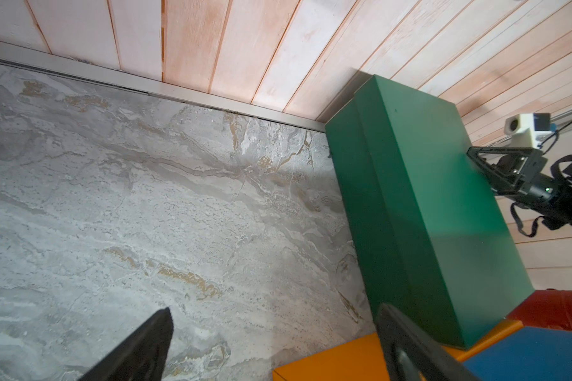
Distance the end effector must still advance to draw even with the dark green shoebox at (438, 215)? Roughly 0.170 meters
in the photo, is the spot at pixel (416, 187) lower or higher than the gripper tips Higher
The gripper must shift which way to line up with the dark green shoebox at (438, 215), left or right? Right
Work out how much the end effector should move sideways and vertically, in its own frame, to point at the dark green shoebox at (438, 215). Right 0.208 meters; down 0.057 meters
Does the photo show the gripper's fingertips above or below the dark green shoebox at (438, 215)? Below
